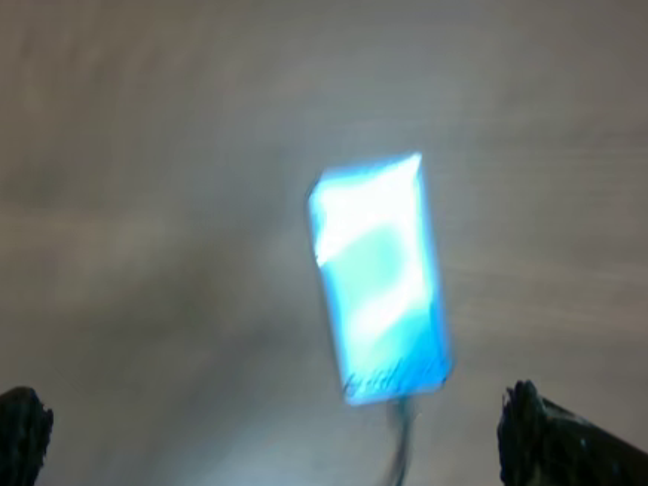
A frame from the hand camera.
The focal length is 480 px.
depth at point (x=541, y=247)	36.8 centimetres
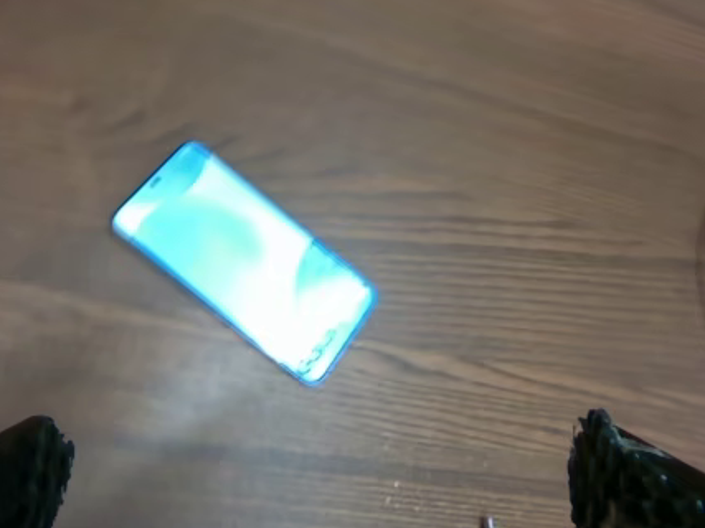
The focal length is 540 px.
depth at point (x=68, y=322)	28.8 centimetres
